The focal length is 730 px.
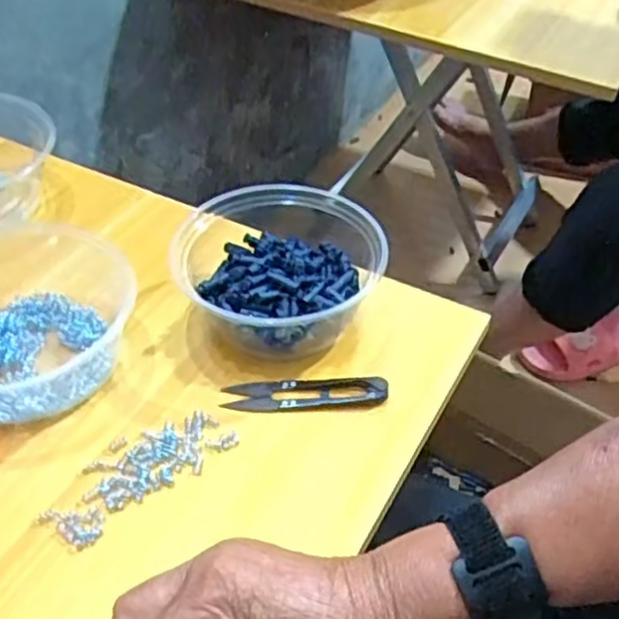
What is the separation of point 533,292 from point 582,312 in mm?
70

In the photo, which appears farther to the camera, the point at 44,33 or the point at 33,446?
the point at 44,33

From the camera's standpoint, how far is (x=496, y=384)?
82.3 centimetres

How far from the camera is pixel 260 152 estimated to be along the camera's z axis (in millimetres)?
1296

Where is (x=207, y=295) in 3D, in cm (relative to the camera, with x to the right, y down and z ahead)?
(-6.4, -0.8, 47.4)

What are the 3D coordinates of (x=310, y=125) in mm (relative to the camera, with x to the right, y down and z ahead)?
(6, -341, 1398)

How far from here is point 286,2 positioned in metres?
0.883

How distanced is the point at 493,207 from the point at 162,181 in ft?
2.156

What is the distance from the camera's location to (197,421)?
44.1 centimetres

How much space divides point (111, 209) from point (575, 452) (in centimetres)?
40.2

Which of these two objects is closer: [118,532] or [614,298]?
[118,532]

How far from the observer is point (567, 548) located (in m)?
0.305

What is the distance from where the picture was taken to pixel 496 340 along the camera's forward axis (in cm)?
100.8

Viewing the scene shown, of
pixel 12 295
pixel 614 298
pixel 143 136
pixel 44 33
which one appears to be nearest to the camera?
pixel 12 295

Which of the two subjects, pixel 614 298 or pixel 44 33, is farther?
pixel 614 298

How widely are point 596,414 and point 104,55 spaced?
71.6 centimetres

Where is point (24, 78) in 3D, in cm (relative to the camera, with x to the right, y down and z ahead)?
(-29.3, -23.7, 80.4)

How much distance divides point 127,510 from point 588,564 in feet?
0.803

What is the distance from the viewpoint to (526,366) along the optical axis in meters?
1.127

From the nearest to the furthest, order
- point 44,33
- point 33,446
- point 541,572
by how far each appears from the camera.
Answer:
point 541,572
point 33,446
point 44,33

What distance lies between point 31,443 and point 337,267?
0.724 ft

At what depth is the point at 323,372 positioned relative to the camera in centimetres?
47.1

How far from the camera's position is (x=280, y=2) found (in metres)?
0.885
